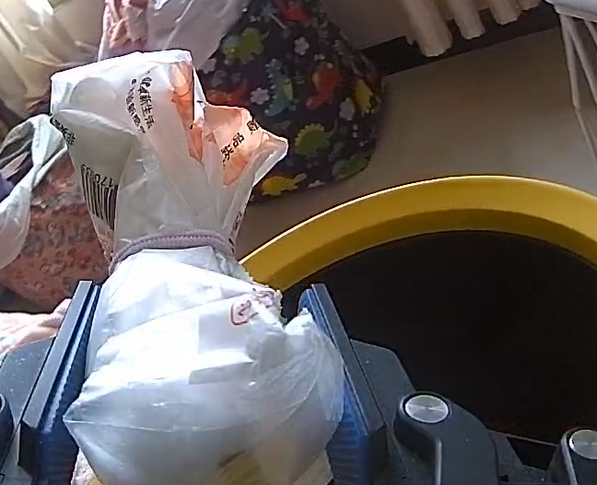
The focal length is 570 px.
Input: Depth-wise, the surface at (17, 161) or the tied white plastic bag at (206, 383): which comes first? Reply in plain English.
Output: Of the surface at (17, 161) and the tied white plastic bag at (206, 383), the one in front from the camera's view is the tied white plastic bag at (206, 383).
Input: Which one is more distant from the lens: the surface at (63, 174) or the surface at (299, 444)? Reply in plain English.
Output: Of the pair the surface at (63, 174) and the surface at (299, 444), the one farther out is the surface at (63, 174).
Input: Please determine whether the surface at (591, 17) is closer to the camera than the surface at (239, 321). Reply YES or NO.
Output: NO.
